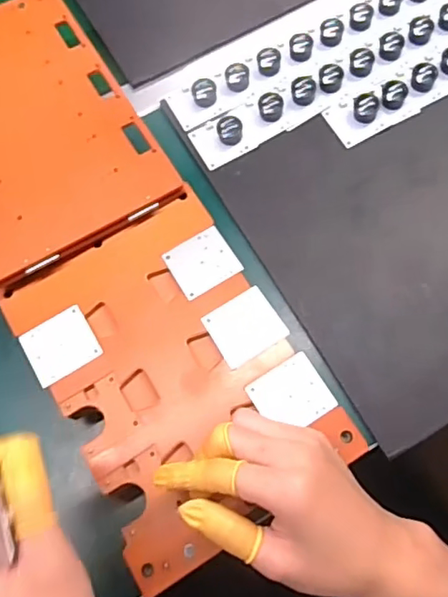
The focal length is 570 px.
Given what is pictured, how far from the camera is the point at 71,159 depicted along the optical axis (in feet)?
1.47

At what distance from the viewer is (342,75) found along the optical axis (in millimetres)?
508

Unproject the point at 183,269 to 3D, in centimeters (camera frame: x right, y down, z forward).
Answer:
(-3.0, -2.2, 43.0)

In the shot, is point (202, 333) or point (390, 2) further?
point (390, 2)

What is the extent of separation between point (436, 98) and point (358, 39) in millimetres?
94

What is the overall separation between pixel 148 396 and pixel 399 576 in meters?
0.19

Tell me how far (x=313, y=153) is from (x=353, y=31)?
0.449ft

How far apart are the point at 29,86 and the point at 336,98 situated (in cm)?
26.1

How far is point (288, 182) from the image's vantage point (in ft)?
1.58

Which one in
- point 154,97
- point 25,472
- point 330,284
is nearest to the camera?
point 25,472

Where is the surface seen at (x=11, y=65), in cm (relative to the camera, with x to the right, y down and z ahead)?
(-17.5, -19.3, 47.3)

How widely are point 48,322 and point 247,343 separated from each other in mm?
147

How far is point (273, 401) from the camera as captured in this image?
0.39m

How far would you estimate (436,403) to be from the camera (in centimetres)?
40.9

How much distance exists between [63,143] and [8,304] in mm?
133

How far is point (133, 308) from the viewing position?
1.391 feet

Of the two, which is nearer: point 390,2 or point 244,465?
point 244,465

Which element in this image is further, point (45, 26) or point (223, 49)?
point (223, 49)

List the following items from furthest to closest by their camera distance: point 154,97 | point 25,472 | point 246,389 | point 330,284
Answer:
point 154,97, point 330,284, point 246,389, point 25,472

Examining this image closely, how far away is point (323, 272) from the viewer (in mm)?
449

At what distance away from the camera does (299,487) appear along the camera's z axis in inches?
12.24

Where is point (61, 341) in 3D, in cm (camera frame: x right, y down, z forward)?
(-11.7, 3.1, 41.3)

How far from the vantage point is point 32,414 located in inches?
17.87
